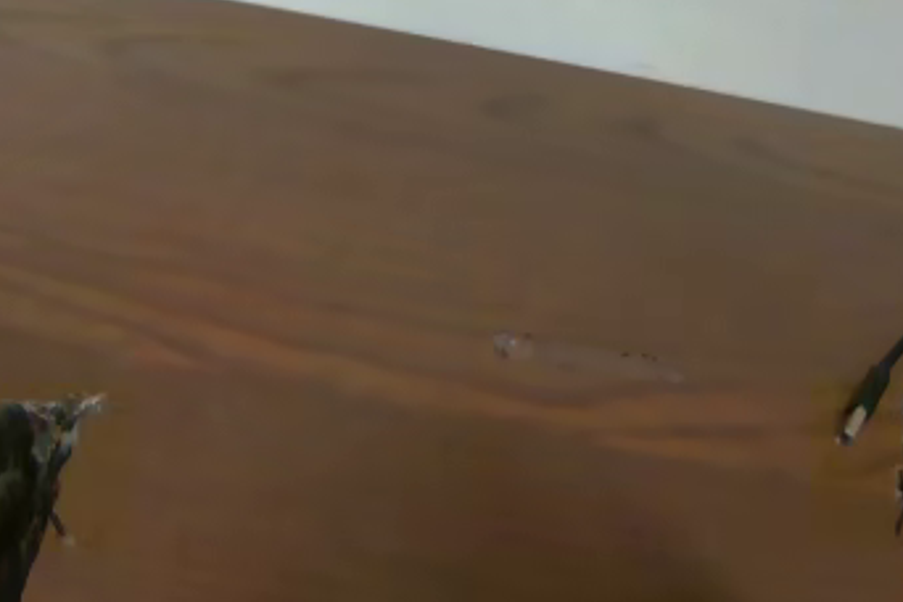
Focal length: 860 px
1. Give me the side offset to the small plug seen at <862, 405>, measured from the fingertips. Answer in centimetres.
17 cm right, roughly.
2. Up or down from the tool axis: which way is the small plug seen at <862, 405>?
It's down.
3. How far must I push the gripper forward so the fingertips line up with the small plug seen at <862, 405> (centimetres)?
22 cm forward.
